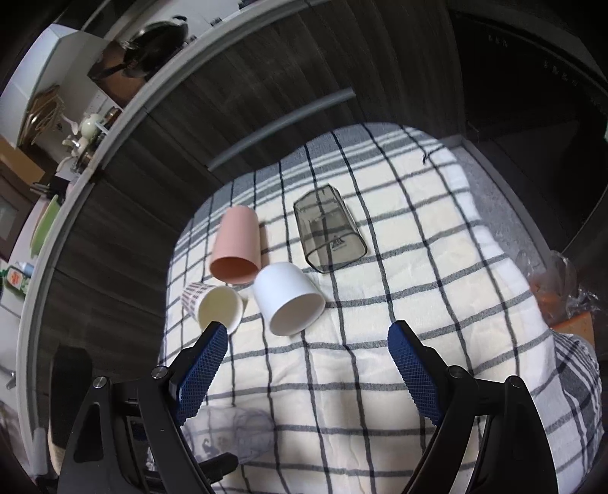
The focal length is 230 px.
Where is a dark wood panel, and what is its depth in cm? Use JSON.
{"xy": [152, 190], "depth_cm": 78.8}
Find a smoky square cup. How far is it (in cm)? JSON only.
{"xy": [329, 234], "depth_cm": 27.4}
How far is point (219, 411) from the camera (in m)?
0.263
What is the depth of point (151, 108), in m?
0.502
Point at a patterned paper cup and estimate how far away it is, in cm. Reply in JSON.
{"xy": [215, 304], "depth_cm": 29.0}
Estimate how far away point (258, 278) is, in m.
0.256
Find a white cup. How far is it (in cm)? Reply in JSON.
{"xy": [287, 298], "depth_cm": 22.3}
